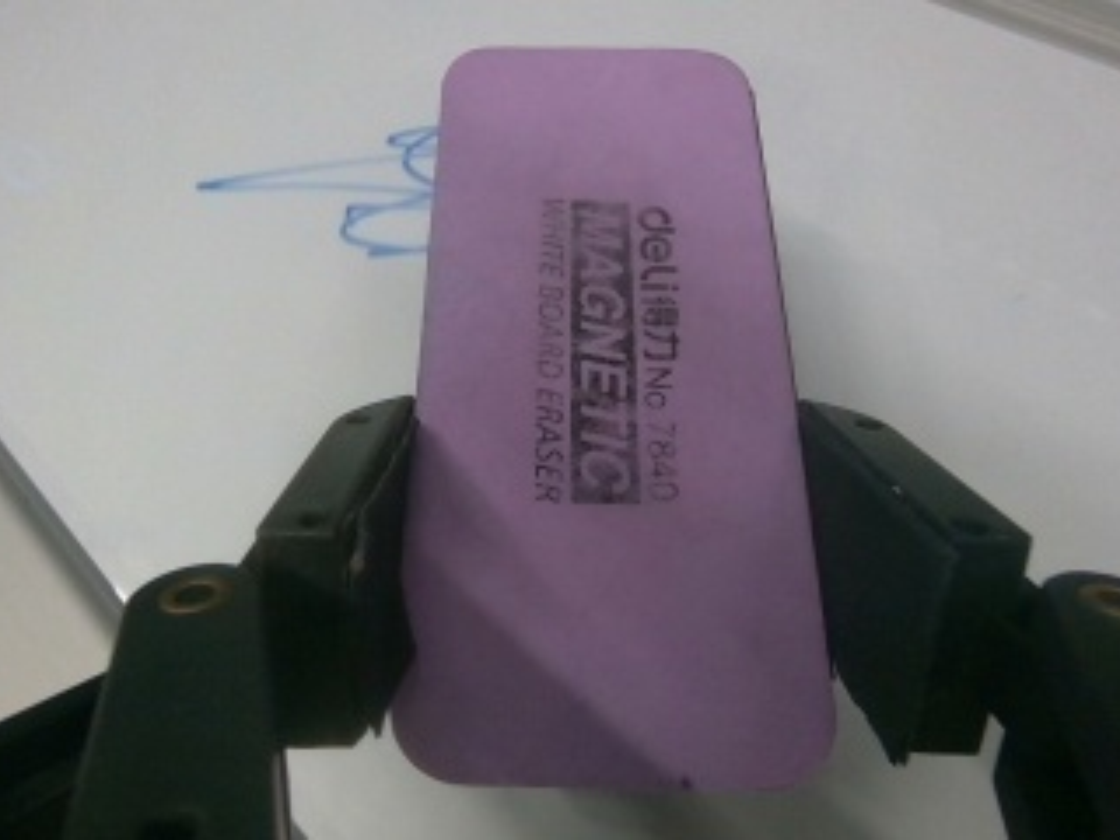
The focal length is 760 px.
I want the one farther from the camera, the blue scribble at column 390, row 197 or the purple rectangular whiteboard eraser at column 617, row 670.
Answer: blue scribble
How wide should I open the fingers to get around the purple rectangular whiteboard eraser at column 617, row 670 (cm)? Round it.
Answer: 5
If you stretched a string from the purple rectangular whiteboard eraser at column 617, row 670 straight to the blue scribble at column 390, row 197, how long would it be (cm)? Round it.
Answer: 14
